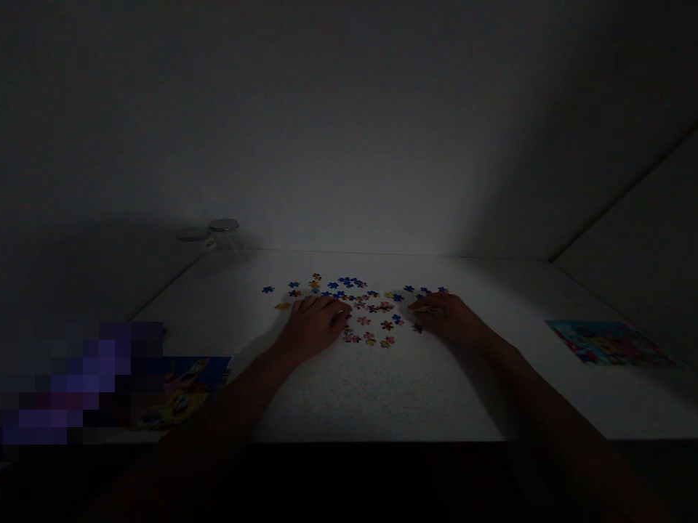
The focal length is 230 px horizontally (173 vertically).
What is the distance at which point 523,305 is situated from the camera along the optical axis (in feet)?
1.484

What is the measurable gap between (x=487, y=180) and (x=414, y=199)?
0.159 metres

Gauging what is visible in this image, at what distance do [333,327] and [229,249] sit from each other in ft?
1.138

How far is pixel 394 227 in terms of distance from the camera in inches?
19.51

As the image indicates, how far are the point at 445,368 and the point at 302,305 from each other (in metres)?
0.250

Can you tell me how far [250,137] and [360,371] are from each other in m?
0.606

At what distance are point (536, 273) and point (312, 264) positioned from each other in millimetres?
523

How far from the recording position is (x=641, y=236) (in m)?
0.634

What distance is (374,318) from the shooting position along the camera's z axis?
1.329 feet

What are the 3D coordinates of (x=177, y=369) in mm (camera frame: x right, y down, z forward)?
(-236, 199, 323)

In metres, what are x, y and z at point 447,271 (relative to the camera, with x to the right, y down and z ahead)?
(0.222, 0.029, 0.501)

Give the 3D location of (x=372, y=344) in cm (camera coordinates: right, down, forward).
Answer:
(3.8, 17.5, 36.0)

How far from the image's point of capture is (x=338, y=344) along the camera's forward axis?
1.180 feet

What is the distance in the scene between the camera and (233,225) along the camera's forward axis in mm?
470

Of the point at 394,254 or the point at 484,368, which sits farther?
the point at 394,254

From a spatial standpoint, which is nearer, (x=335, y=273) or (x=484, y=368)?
(x=484, y=368)

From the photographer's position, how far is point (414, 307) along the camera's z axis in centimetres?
42.1

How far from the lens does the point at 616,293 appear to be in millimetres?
634

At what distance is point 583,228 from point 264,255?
2.355ft

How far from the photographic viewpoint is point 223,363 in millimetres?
326
